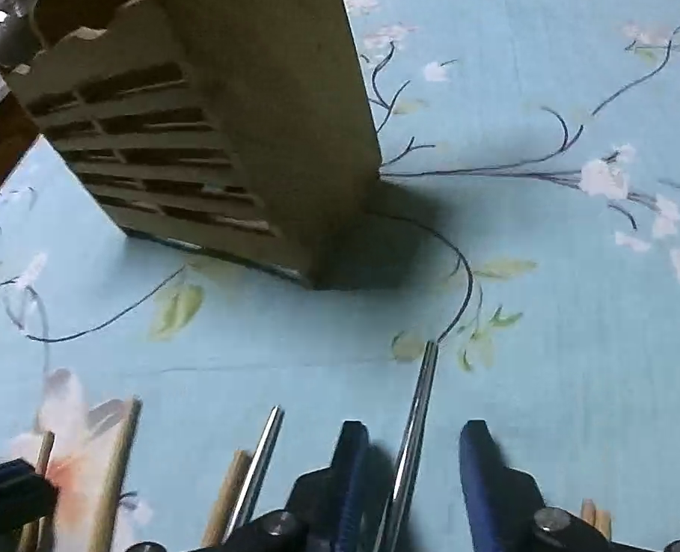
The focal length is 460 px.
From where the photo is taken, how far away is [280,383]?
5.91 inches

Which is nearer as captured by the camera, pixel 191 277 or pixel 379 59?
pixel 191 277

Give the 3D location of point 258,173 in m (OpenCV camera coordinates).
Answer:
(-0.025, -0.031, 0.136)

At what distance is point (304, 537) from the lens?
2.94 inches

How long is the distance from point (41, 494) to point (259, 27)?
18.7 centimetres

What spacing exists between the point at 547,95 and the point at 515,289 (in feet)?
0.406

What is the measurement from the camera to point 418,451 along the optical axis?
12.1cm

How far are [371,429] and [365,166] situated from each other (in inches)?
4.04

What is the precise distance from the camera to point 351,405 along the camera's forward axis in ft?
0.449

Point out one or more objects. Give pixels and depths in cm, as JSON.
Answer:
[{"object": "metal chopstick", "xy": [412, 448], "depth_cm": 12.2}, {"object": "blue floral tablecloth", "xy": [663, 291], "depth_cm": 12.4}]

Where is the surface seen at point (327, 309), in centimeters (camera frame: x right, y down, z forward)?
(-0.5, 1.2, 16.3)

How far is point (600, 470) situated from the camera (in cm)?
10.0

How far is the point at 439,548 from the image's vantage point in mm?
103

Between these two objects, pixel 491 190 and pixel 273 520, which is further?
pixel 491 190

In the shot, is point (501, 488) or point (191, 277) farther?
point (191, 277)

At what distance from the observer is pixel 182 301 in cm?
19.0

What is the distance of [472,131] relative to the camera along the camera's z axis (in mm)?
201

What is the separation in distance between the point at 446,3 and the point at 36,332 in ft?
1.182
